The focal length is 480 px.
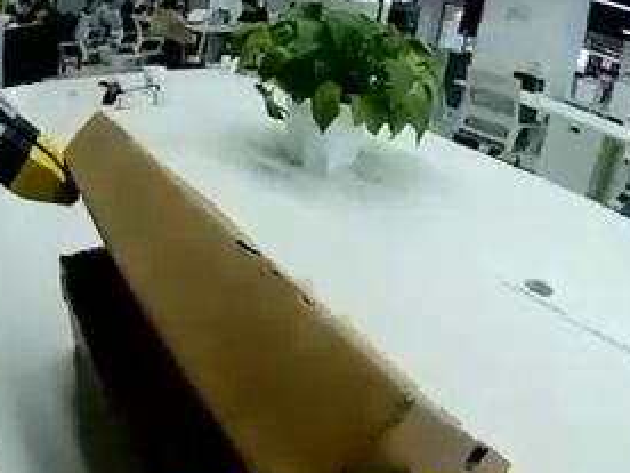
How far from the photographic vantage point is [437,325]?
0.470 meters

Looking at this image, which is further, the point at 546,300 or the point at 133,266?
the point at 546,300

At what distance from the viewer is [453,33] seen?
5751 millimetres

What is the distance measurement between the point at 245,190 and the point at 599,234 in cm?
65.0

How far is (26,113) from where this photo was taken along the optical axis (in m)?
1.058

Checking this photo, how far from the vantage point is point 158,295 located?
158 millimetres

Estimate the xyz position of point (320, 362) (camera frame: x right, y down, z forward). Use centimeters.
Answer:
(0.1, 3.1, 11.5)

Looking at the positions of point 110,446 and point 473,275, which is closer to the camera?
point 110,446

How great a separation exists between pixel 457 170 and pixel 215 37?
18.865ft

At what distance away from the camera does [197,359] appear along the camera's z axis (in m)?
0.133

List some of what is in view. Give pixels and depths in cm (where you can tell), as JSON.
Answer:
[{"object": "lid", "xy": [229, 314], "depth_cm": 13.9}, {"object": "potted plant", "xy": [336, 74], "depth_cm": 74.0}, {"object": "box", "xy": [138, 394]}]

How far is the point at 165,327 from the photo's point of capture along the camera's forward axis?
147 millimetres

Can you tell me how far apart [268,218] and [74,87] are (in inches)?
44.61

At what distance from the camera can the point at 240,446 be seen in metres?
0.111

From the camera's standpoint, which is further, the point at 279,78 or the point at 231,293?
the point at 279,78

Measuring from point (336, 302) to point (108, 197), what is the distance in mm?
307

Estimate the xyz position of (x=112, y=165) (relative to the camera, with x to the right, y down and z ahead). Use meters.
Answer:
(-0.107, -0.039, 0.237)

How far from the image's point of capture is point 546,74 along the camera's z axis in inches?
196.20
